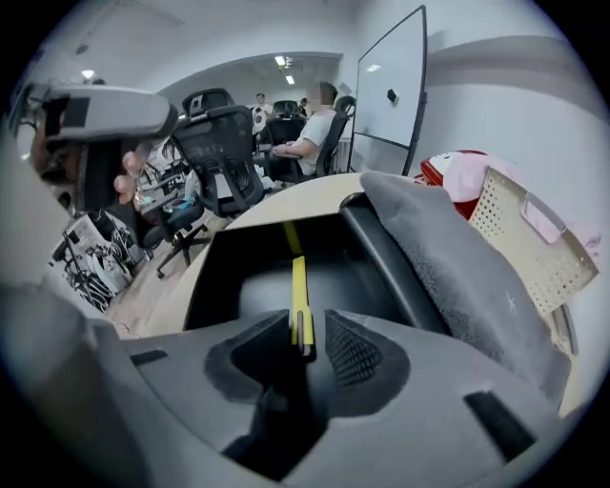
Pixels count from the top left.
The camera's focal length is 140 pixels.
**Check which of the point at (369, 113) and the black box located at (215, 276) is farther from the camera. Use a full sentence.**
In terms of distance to the camera, between the point at (369, 113) and the black box located at (215, 276) the larger belongs to the point at (369, 113).

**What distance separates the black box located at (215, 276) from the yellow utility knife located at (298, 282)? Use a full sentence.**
The real-world distance between the black box located at (215, 276) and the yellow utility knife located at (298, 282) is approximately 7.6 cm.

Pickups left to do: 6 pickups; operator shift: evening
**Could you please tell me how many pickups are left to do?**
There are 6 pickups left to do.

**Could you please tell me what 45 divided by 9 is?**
It's 5.

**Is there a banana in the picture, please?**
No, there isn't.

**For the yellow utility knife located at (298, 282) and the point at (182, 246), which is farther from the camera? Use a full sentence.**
Of the pair the yellow utility knife located at (298, 282) and the point at (182, 246), the one farther out is the point at (182, 246).

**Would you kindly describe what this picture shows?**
A gripper is positioned over a black box with a yellow utility knife on a table, with a grey cloth and a beige basket nearby and office chairs, people and a whiteboard in the background.

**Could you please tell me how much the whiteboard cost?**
I can't tell from the photo.

